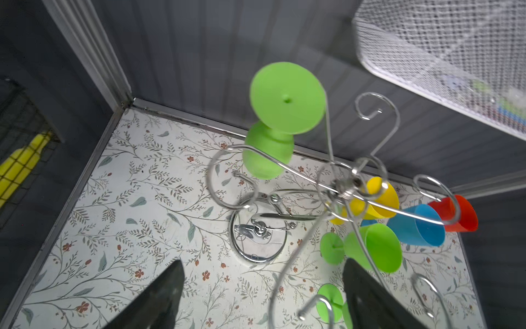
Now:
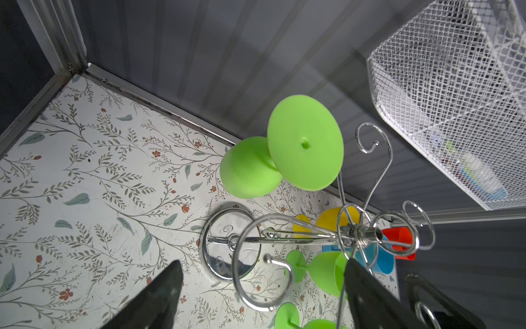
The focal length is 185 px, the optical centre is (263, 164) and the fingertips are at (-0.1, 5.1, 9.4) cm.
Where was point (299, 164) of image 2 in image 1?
[283, 116]
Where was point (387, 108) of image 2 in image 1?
[374, 61]
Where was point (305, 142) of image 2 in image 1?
[288, 98]
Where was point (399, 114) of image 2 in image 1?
[392, 63]
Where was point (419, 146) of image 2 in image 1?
[426, 92]
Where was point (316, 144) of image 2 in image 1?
[297, 98]
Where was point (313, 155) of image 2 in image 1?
[296, 107]
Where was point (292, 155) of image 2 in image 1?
[276, 110]
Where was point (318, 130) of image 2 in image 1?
[298, 87]
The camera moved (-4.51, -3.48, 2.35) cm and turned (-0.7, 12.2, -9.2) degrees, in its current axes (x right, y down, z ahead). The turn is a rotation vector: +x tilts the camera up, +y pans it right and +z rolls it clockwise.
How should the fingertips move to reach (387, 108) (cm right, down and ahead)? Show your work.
Match in image 1: (374, 61)
Lens distortion: small
Without the rotation = (374, 61) rotated by (0.7, -12.2, 9.2) degrees = (340, 83)
Parallax in x = 340 - 387 = -47 px
Pixels from centre = 340 - 263 = 77 px
Depth = (focal length * move right - pixels from centre * move ahead) / parallax = (185 * (-4.51) - 77 * 2.35) / (-47) = (-834.35 - 180.95) / (-47) = -1015.3 / (-47) = 21.6 cm
Right of the camera ≈ 14.5 cm
Down from the camera ≈ -6.2 cm
Offset = (right, down, depth) - fingertips = (14.5, -6.2, 21.6) - (-0.1, 5.1, 9.4) = (14.6, -11.3, 12.2) cm
Would closing now pinch that exact spot? no
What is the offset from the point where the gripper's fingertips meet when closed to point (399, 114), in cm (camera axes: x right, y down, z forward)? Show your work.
Match in image 1: (392, 63)
Lens distortion: small
Without the rotation = (392, 63) rotated by (0.7, -12.2, 9.2) degrees = (353, 89)
Parallax in x = 353 - 399 = -46 px
Pixels from centre = 353 - 263 = 90 px
Depth = (focal length * move right - pixels from centre * move ahead) / parallax = (185 * (-4.51) - 90 * 2.35) / (-46) = (-834.35 - 211.5) / (-46) = -1045.85 / (-46) = 22.7 cm
Right of the camera ≈ 16.8 cm
Down from the camera ≈ -5.8 cm
Offset = (right, down, depth) - fingertips = (16.8, -5.8, 22.7) - (-0.1, 5.1, 9.4) = (16.9, -10.9, 13.3) cm
Would closing now pinch that exact spot? no
